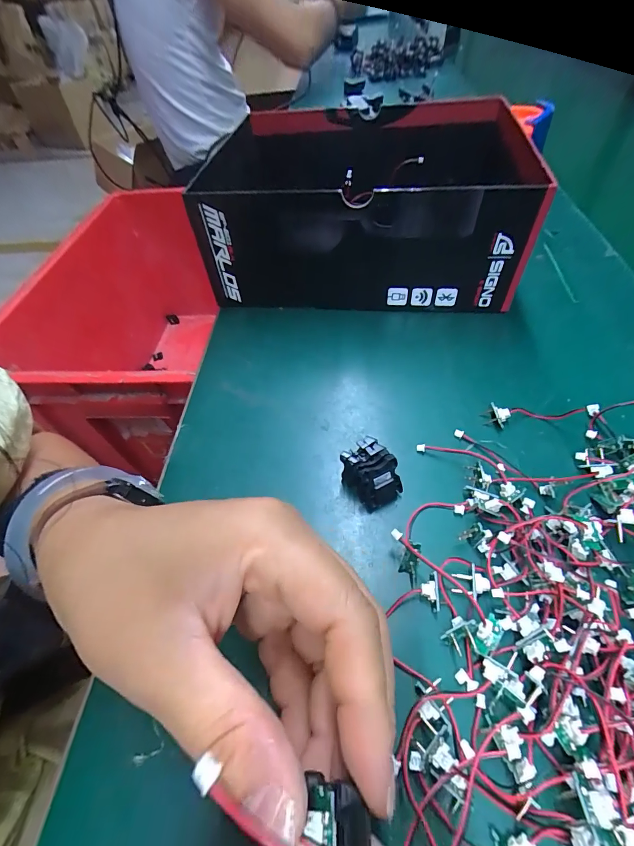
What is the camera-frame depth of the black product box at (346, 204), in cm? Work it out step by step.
Edge pixels: (184, 200), (553, 200)
Physical size across the view: about 32.8 cm
Size in the image = 553 - 184 = 369 px
Focal length: about 370 px
Distance from the camera = focal length * physical size / size in the image = 370 * 32.8 / 369 = 32.9 cm
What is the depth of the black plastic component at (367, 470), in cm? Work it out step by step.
Edge pixels: (357, 443), (394, 501)
Physical size across the view: about 3.7 cm
Size in the image = sqrt((394 - 357)^2 + (501 - 443)^2) = 69 px
Distance from the camera = focal length * physical size / size in the image = 370 * 3.7 / 69 = 19.8 cm
